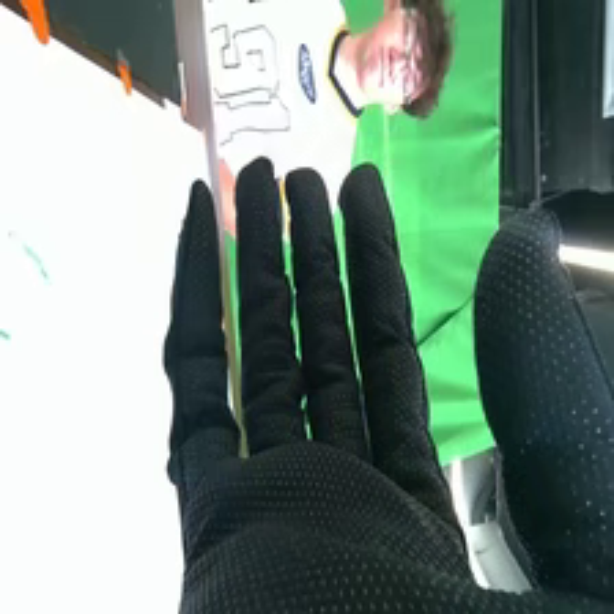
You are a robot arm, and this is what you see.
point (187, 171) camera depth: 375 millimeters
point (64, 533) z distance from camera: 162 millimeters
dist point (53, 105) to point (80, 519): 133 millimeters
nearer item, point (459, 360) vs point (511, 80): point (459, 360)
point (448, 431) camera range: 1500 millimeters
